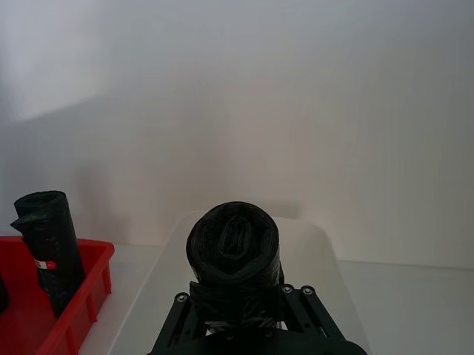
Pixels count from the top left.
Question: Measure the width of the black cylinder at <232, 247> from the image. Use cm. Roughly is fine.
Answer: ~4 cm.

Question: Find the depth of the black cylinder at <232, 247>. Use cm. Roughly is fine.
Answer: ~12 cm.

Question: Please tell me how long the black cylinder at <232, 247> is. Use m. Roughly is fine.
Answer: ~0.05 m.

